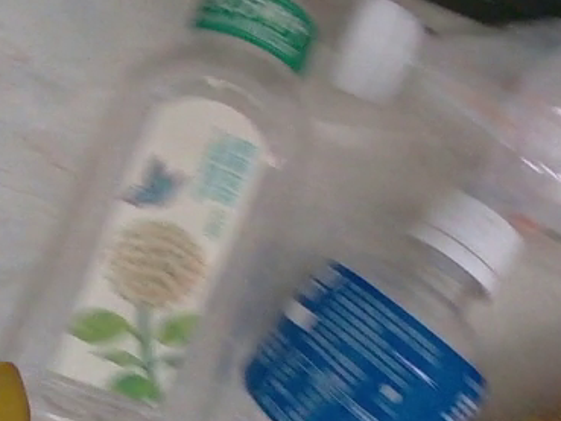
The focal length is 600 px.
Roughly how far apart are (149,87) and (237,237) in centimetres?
4.8

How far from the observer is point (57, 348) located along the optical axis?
151 millimetres

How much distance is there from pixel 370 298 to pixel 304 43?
0.080 metres

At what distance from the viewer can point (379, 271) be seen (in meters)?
0.186

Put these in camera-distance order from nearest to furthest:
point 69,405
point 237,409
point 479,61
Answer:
point 69,405 < point 479,61 < point 237,409

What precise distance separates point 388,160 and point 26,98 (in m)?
0.131

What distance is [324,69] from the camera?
220mm

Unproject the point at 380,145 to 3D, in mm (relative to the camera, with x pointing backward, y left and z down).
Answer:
(-223, -38, -25)

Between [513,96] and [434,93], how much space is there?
0.076ft

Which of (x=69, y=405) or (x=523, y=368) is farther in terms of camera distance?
(x=523, y=368)

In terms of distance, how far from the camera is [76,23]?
21.1cm

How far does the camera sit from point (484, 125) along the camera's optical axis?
0.173 m

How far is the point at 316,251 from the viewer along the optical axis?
0.723ft

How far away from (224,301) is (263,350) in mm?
34

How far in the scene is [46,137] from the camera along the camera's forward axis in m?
0.211

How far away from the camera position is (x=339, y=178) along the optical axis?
22.1 centimetres

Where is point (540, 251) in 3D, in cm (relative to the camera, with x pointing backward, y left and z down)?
(-23.0, -10.2, 1.6)

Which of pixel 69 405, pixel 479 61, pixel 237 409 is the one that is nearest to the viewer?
pixel 69 405

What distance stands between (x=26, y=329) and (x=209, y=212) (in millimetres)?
96

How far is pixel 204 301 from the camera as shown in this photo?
6.00 inches

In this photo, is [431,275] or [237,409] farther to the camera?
[237,409]

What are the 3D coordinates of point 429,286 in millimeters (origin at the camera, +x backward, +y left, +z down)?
(-178, -45, 23)

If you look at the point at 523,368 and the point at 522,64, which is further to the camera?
the point at 523,368
